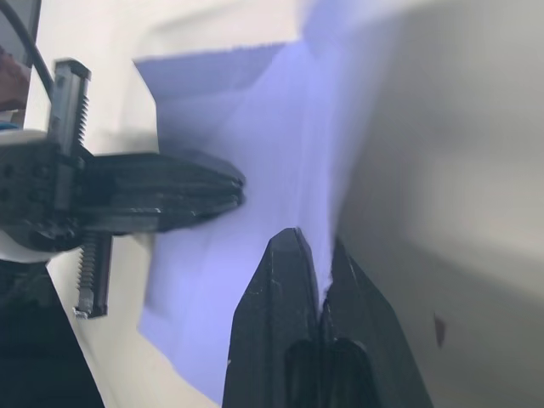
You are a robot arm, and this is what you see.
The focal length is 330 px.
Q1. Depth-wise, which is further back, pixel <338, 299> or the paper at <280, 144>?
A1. paper at <280, 144>

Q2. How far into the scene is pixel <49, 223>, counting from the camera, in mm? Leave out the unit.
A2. 131

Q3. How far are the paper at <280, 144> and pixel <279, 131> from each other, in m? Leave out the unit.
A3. 0.005

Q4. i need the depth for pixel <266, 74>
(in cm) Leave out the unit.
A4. 12.2

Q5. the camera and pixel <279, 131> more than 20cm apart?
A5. Nope.

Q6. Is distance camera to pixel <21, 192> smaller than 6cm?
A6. Nope.

